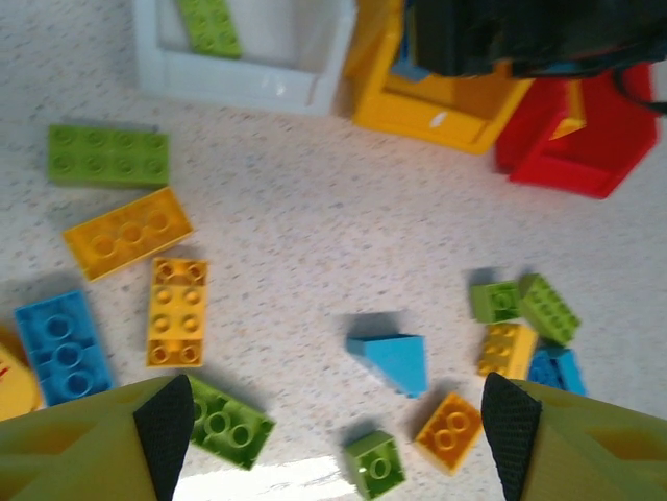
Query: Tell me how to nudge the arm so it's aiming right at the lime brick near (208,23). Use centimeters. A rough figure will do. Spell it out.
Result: nine centimetres left / nine centimetres up
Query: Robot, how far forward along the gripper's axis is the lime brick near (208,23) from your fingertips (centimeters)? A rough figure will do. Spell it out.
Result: twenty-five centimetres
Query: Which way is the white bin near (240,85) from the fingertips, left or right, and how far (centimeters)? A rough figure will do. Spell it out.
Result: six centimetres left
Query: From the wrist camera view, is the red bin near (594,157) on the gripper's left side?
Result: no
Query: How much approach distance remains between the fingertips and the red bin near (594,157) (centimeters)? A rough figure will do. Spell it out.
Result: thirty-one centimetres
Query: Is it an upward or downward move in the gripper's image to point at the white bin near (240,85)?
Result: up
